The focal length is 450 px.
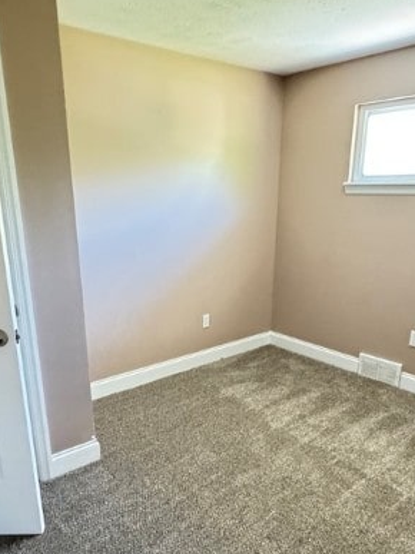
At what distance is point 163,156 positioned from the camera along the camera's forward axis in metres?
3.29

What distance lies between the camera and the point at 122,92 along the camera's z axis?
3.04 meters

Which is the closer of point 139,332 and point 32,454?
point 32,454

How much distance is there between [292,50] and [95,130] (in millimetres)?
1421

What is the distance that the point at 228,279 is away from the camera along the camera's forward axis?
3.83 meters

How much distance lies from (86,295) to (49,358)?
923 mm

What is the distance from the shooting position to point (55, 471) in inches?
87.4

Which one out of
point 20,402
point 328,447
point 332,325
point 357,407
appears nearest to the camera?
point 20,402

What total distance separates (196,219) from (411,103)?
1.63 m

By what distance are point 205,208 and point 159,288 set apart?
723mm

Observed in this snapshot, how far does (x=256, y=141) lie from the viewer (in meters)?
3.81

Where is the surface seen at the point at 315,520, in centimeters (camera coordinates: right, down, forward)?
(49, 111, 193)

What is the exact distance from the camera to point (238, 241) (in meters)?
3.84

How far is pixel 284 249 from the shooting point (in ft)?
13.2

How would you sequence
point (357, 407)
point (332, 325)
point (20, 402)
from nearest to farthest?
point (20, 402) → point (357, 407) → point (332, 325)

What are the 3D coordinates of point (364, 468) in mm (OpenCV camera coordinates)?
(841, 1042, 2318)

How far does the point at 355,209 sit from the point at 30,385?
2.60 m

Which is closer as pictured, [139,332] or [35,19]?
[35,19]

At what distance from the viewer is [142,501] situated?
203 centimetres

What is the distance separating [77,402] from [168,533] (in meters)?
0.82

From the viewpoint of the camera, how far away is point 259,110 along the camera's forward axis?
3.79 metres

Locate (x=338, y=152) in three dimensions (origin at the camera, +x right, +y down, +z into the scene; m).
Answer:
(0.98, -0.91, 3.58)

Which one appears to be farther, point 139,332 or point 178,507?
point 139,332
